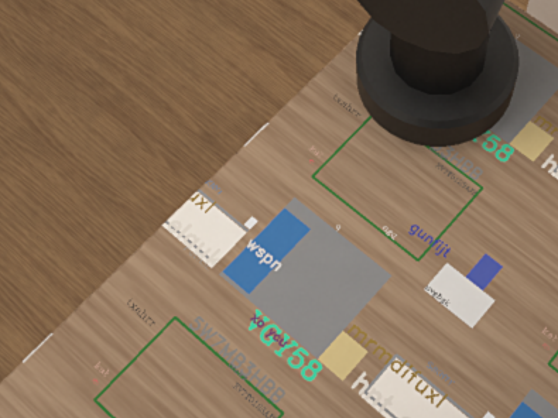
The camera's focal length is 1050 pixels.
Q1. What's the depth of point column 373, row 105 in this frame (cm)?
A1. about 71.5 cm

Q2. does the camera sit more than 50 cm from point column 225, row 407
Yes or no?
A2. yes

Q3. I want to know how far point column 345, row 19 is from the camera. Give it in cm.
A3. about 183.5 cm

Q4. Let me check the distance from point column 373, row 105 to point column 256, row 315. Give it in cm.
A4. about 16.2 cm

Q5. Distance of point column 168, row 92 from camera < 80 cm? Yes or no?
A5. no

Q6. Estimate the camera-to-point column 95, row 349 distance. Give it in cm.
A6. about 68.8 cm

